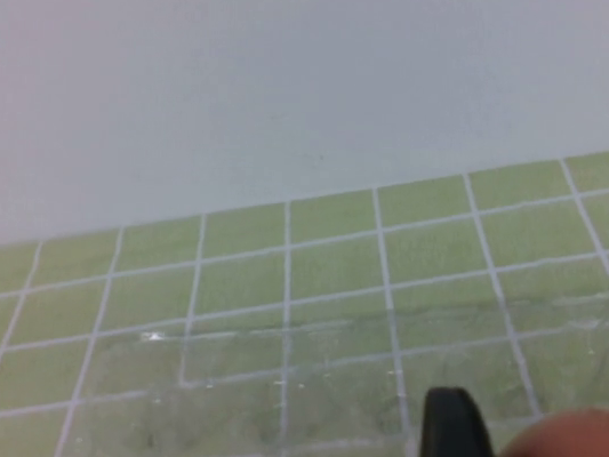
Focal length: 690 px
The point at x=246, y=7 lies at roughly 316 millimeters from the camera.
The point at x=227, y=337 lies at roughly 319 millimeters from the camera.
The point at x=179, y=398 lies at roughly 299 millimeters from the camera.
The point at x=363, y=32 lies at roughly 323 millimeters from the camera.
